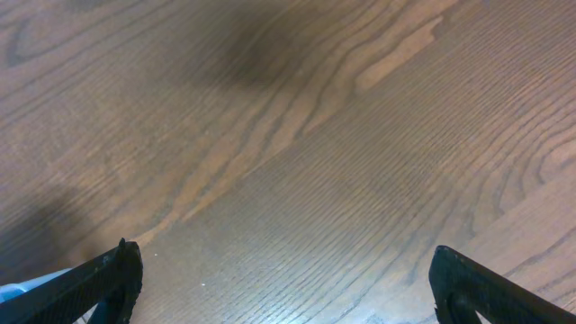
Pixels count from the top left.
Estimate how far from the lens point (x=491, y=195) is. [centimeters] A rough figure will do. 28 cm or so.
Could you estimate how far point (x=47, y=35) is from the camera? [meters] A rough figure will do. Somewhere near 0.32 m.
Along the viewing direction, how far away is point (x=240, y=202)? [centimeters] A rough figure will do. Approximately 29 cm.
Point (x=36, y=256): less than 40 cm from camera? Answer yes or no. yes
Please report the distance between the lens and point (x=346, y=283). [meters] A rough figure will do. I'd estimate 0.28 m.
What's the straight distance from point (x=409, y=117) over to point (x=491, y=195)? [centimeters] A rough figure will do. My estimate is 11 cm.
